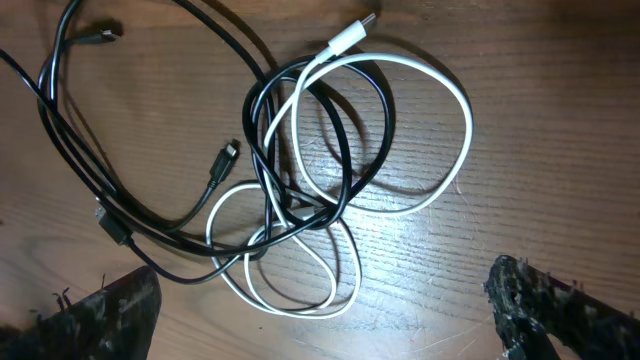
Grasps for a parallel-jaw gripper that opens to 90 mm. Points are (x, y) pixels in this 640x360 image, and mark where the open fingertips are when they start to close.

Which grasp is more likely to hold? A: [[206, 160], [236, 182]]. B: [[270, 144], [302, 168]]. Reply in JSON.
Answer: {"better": "A", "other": "misses"}

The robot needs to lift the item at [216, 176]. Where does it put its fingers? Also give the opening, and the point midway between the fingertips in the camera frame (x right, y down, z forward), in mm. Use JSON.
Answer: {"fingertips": [[207, 162], [236, 182]], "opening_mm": 23, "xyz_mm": [-62, -4, 211]}

